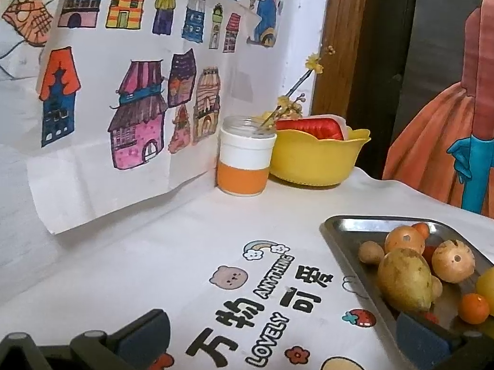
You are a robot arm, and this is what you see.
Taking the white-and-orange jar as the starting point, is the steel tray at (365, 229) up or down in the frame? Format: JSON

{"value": "down"}

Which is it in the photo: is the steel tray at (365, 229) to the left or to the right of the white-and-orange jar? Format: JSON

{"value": "right"}

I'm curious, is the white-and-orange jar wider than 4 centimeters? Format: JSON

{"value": true}

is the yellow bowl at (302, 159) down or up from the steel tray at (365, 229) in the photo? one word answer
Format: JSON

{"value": "up"}

